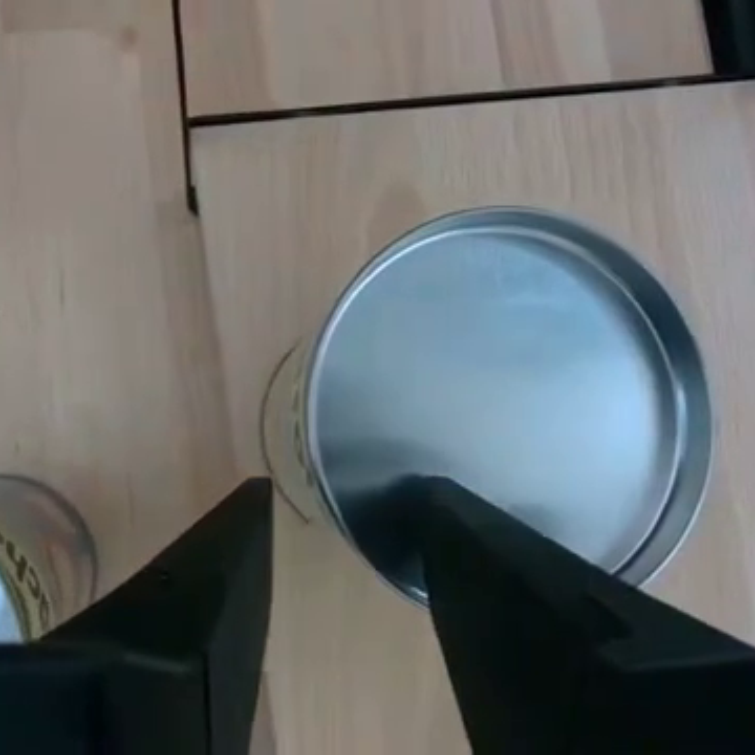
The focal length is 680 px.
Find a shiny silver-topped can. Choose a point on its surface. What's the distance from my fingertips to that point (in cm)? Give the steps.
Where the fingertips would meet: at (344, 503), depth ~ 11.0 cm
Shiny silver-topped can: at (495, 370), depth ~ 11.1 cm
Forward = object depth - fingertip depth = 11.1 - 11.0 = 0.1 cm
Right of the fingertips ~ 2.5 cm
Down from the fingertips ~ -2.1 cm
Total distance = sqrt(forward**2 + right**2 + down**2) = sqrt(0.1**2 + 2.5**2 + (-2.1)**2) = 3.3 cm
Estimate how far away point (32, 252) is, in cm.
24.2
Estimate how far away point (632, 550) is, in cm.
11.2
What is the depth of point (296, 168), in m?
0.209
